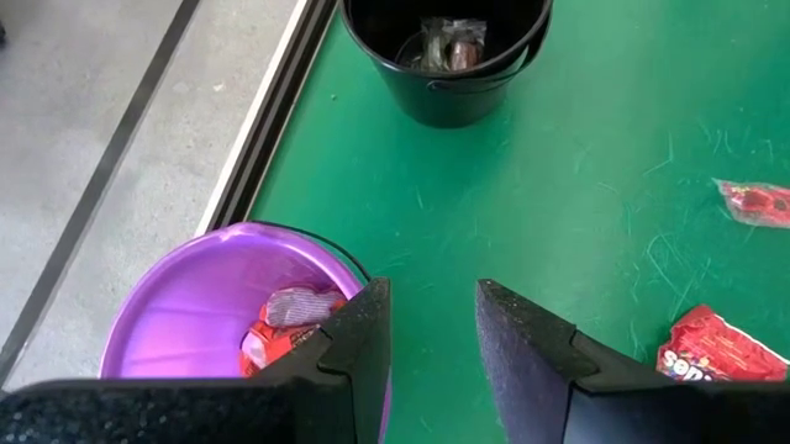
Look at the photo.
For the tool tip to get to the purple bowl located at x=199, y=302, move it 15 cm to the left, 9 cm down and 14 cm forward.
